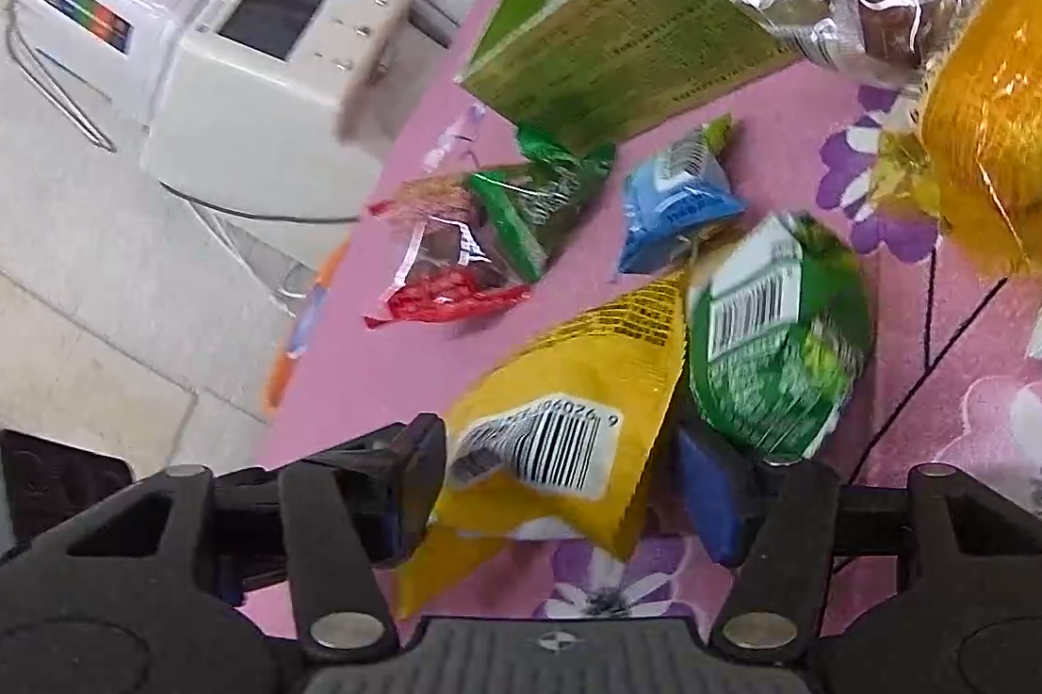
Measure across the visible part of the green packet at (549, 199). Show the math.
Real size: about 3.9 cm
Opposite edges: (501, 166), (578, 219)
Apparent size = sqrt((578 - 501)^2 + (219 - 166)^2) = 93 px
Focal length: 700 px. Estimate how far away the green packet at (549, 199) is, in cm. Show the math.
Distance = focal length * real size / apparent size = 700 * 3.9 / 93 = 29.4 cm
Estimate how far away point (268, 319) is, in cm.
113.4
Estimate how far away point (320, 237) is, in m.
1.014
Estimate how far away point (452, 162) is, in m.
0.499
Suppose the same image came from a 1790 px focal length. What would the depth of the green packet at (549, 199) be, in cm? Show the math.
Distance = focal length * real size / apparent size = 1790 * 3.9 / 93 = 75.1 cm
